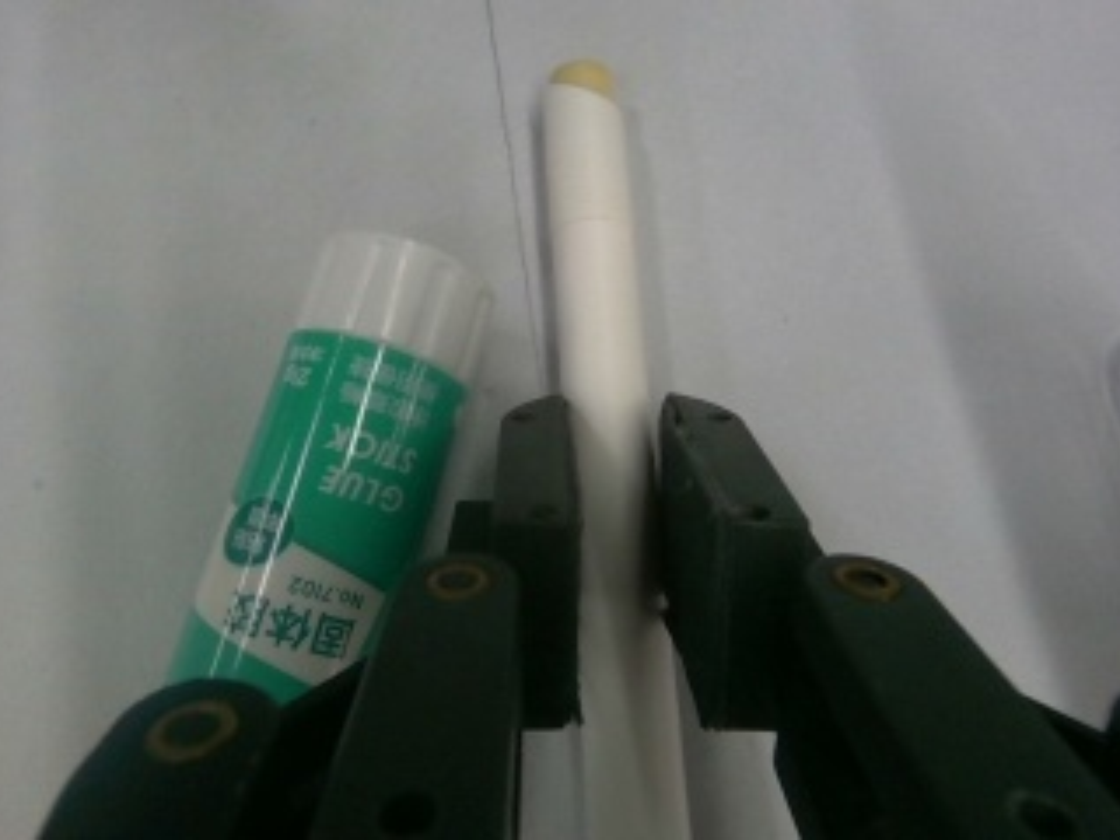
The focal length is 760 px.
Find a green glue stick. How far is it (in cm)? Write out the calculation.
Location: (316, 551)
Endpoints: (252, 446), (430, 510)
Span in the image = √((430 - 252)² + (510 - 446)²) = 189 px
Actual span ≈ 2.3 cm
Depth = focal length · actual span / span in the image = 760 · 2.3 / 189 = 9.2 cm
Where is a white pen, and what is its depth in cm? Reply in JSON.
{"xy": [635, 796], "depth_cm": 8.1}
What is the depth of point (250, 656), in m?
0.082
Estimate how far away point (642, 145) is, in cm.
12.6
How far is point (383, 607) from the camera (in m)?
0.091
